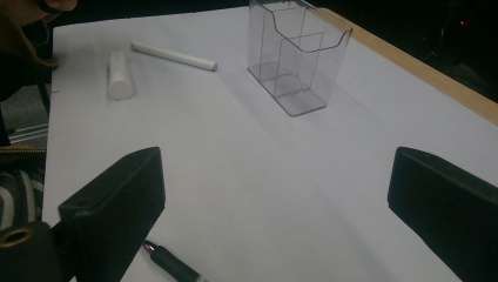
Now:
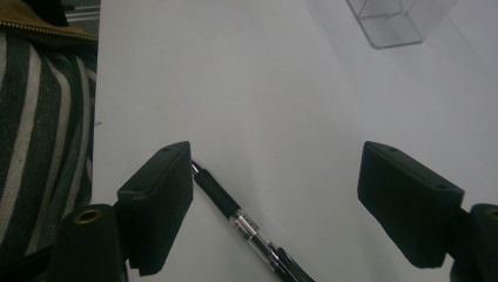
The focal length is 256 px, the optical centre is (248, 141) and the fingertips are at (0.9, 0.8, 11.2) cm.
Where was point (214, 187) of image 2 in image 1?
[170, 260]
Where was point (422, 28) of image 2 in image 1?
[322, 96]
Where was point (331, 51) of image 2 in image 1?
[259, 124]
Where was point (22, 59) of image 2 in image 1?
out of view
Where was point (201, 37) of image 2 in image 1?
[146, 128]
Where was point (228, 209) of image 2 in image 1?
[187, 279]
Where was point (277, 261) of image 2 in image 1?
out of view
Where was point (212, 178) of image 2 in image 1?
[168, 252]
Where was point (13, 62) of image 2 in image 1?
out of view
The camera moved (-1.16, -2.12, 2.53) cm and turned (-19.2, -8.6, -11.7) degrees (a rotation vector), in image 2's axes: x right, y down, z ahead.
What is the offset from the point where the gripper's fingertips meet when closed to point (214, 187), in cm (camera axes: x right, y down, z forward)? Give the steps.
Same point in image 1: (170, 260)
Lens distortion: small
With the camera's turn undone = (170, 260) rotated by (19.2, 8.6, 11.7) degrees = (203, 153)
Shift in y = 153 - 187 = -34 px
Pixels from centre = 153 - 141 = 12 px
Depth = (focal length × move down - pixels from centre × move ahead) / shift = (256 × (-2.12) - 12 × 2.53) / (-34) = (-542.72 - 30.36) / (-34) = -573.08 / (-34) = 16.9 cm
Right of the camera = (x - centre x) × depth / focal length = (214 - 248) × 16.9 / 256 = -2.2 cm
Down from the camera = (y - centre y) × depth / focal length = (187 - 141) × 16.9 / 256 = 3.0 cm
From the fingertips = (right, down, depth) - fingertips = (-2.2, 3.0, 16.9) - (0.9, 0.8, 11.2) = (-3.1, 2.2, 5.7) cm
Between the fingers? no
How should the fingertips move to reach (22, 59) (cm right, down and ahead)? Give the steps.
Same point in image 1: out of view, so can't triangulate
Depth ≈ 21.3 cm
Right of the camera = (x - centre x) × depth / focal length = (22 - 248) × 21.3 / 256 = -18.8 cm
Down from the camera = (y - centre y) × depth / focal length = (59 - 141) × 21.3 / 256 = -6.8 cm
From the fingertips = (right, down, depth) - fingertips = (-18.8, -6.8, 21.3) - (0.9, 0.8, 11.2) = (-19.7, -7.6, 10.1) cm
Between the fingers? no
